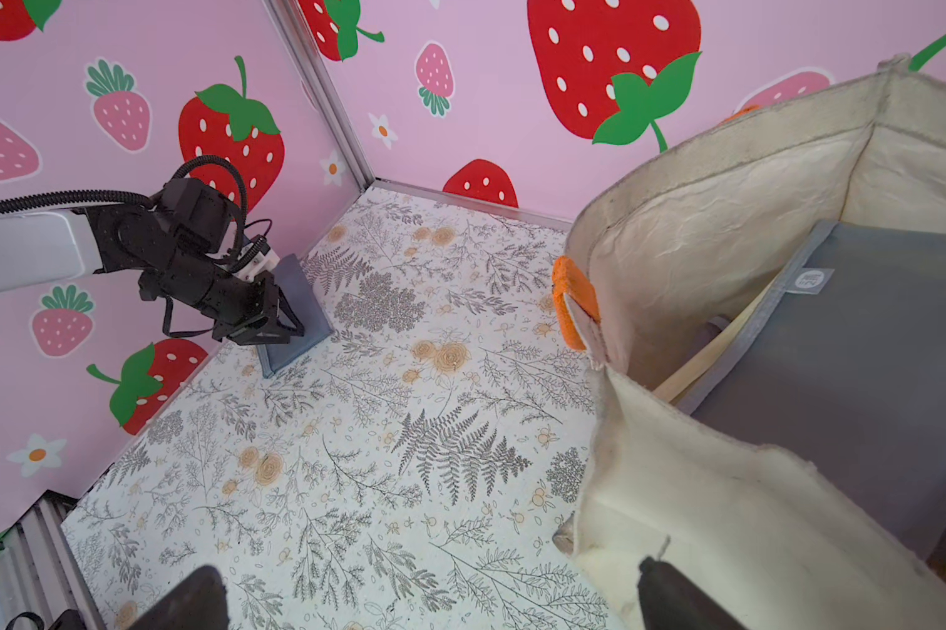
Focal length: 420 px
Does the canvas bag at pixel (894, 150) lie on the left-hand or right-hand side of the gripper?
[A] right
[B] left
[A] right
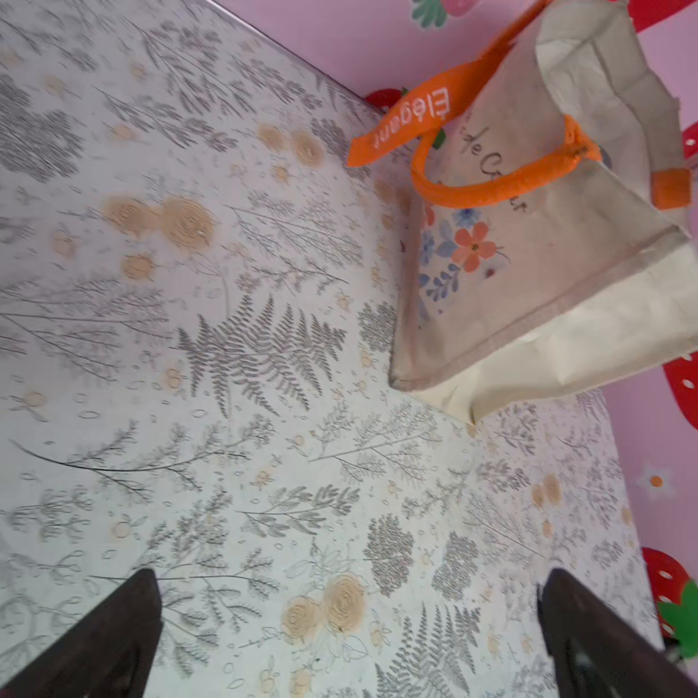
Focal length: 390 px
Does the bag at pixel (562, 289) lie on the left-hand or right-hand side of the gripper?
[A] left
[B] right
[B] right
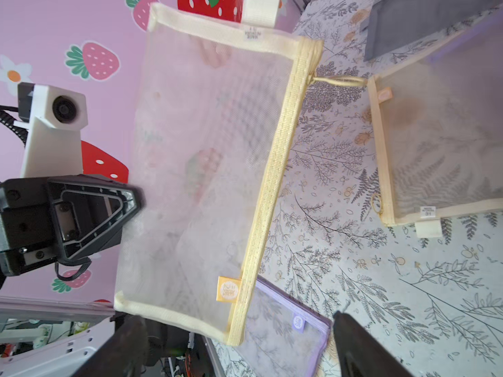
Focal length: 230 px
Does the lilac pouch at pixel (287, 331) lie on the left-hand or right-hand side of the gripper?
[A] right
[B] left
[A] right
